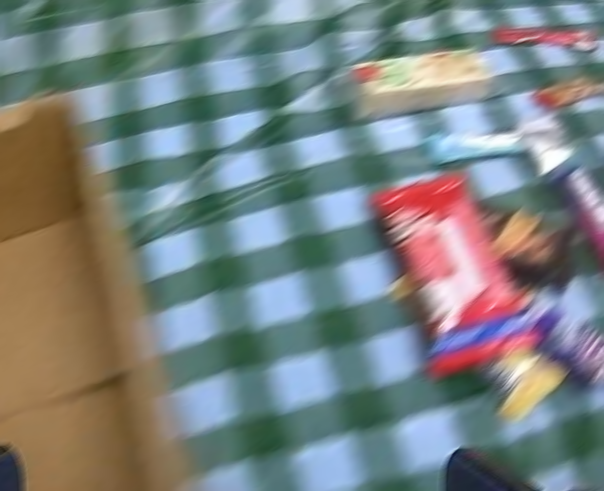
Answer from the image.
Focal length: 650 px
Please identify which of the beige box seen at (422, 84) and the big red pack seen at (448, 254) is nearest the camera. Comparing the beige box seen at (422, 84) and the big red pack seen at (448, 254), the smaller distance from the camera belongs to the big red pack.
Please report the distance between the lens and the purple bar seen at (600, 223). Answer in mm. By my estimate, the purple bar seen at (600, 223) is 425 mm from the camera.
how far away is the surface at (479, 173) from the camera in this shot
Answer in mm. In this image, the depth of the surface at (479, 173) is roughly 470 mm.
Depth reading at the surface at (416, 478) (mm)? The distance from the camera to the surface at (416, 478) is 338 mm.
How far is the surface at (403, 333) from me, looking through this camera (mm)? Relative to the camera, the surface at (403, 333) sits at a depth of 394 mm.
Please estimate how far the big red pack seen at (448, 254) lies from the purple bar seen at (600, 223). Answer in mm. The Euclidean distance from the big red pack seen at (448, 254) to the purple bar seen at (600, 223) measures 128 mm.
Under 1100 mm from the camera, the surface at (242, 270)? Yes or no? yes
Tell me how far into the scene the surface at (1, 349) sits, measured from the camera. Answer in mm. The z-distance from the camera to the surface at (1, 349) is 364 mm.
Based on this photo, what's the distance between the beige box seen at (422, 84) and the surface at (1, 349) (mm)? The estimated distance from the surface at (1, 349) to the beige box seen at (422, 84) is 356 mm.
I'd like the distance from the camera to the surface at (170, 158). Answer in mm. From where the picture was taken, the surface at (170, 158) is about 484 mm away.
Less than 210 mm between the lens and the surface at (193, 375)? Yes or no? no
